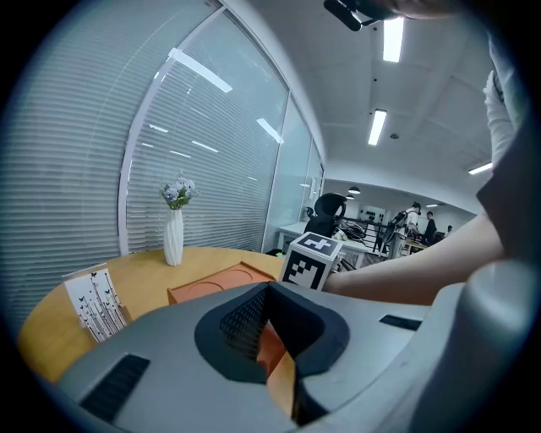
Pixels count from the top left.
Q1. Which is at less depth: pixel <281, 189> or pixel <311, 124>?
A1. pixel <281, 189>

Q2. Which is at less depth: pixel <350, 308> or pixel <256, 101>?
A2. pixel <350, 308>

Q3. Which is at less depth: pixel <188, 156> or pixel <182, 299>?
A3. pixel <182, 299>

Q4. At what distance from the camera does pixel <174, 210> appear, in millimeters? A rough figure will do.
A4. 385

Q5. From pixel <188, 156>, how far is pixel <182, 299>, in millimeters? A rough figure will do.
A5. 625

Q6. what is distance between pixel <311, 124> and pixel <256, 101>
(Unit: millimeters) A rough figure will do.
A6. 1721

